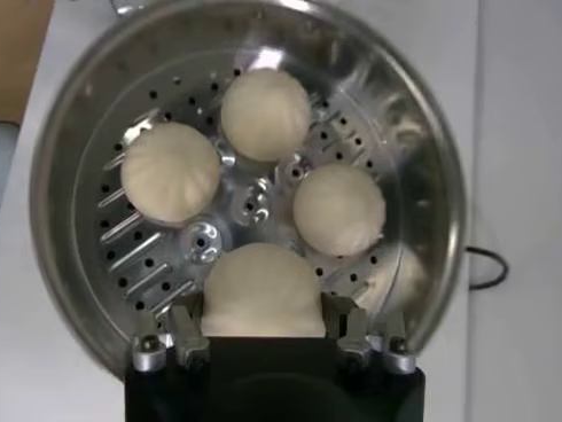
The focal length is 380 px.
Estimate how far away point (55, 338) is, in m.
0.41
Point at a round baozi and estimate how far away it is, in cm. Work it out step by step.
Location: (172, 170)
Endpoints: (136, 138), (205, 207)
Span in pixels = sqrt((205 - 136)^2 + (207 - 138)^2) = 98 px
Real span: about 7.1 cm
Distance from the camera = focal length * real span / span in pixels = 380 * 7.1 / 98 = 27.5 cm
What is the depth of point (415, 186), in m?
0.30
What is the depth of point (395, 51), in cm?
28.3
